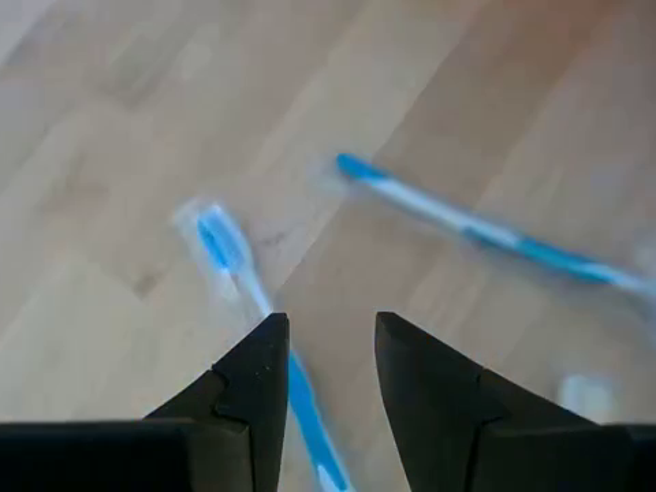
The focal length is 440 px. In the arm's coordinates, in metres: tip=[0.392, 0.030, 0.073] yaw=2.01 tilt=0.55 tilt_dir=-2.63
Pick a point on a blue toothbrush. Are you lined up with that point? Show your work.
Blue toothbrush: pixel (257, 294)
Where the gripper would land: (321, 333)
Offset right in the image: about -0.026 m
Offset up in the image: about 0.017 m
Image right, in the arm's axes = (cos(yaw), sin(yaw)) = (cos(2.01), sin(2.01)) = (-0.425, 0.905)
Image up, in the arm's axes = (-sin(yaw), cos(yaw)) = (-0.905, -0.425)
Move = offset right * image right + offset up * image up = -0.026 * (-0.425, 0.905) + 0.017 * (-0.905, -0.425) = (-0.004, -0.031) m
New position = tip + move = (0.392, 0.030) + (-0.004, -0.031) = (0.388, -0.001) m
Distance to move = sqrt((-0.004)^2 + (-0.031)^2) = 0.031 m
Lined up (within 0.02 m)? 0.031 >= 0.02, so no
